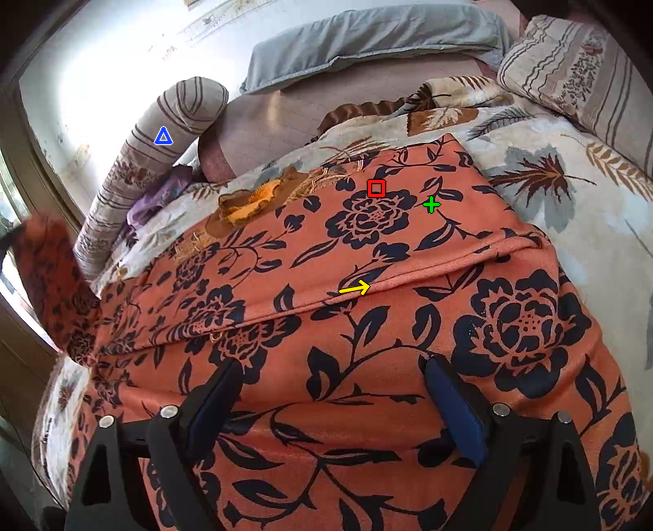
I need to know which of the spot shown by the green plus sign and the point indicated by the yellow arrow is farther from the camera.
The spot shown by the green plus sign
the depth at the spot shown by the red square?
20.9cm
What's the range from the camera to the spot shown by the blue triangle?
34.6cm
